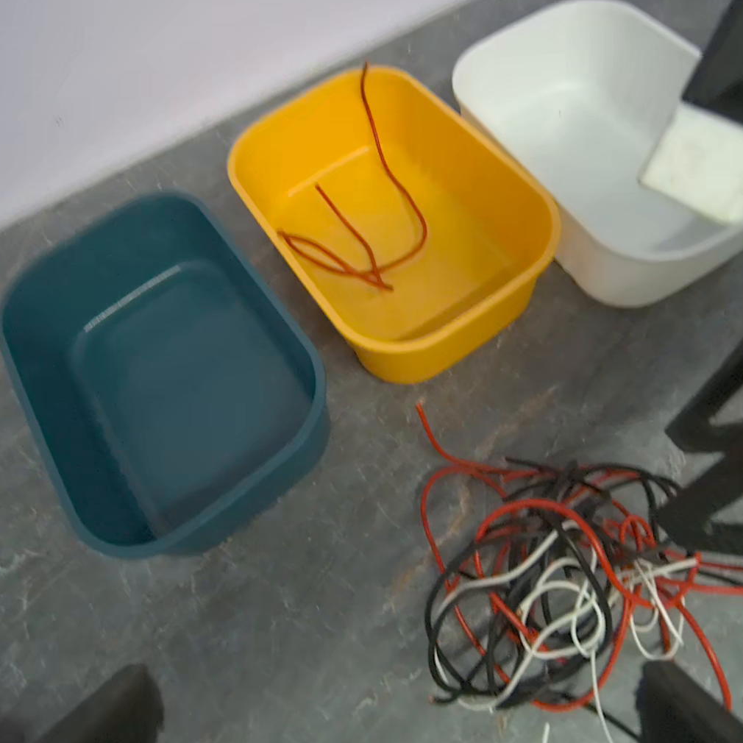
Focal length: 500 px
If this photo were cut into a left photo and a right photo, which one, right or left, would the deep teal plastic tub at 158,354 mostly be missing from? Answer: right
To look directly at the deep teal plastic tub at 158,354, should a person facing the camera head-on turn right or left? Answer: right
